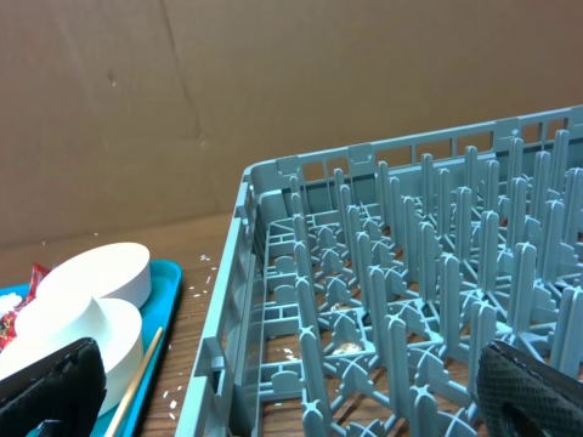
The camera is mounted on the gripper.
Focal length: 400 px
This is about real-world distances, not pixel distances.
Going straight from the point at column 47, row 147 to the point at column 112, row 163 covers 9.9 cm.
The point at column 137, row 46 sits 53.3 cm from the camera.
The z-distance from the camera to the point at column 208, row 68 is 54.5 cm.
